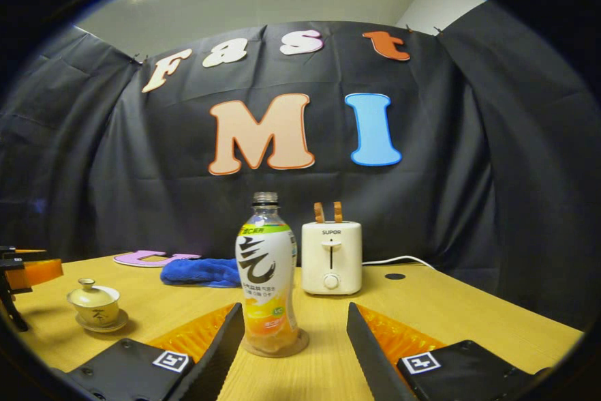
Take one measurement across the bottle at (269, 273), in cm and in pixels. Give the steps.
Physical span ≈ 5.9 cm
Opposite edges: (239, 276), (294, 272)
Apparent span = √((294 − 239)² + (276 − 272)²) = 55 px
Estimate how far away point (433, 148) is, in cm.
66.7
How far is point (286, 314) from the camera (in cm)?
23.1
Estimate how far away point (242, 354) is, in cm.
22.2
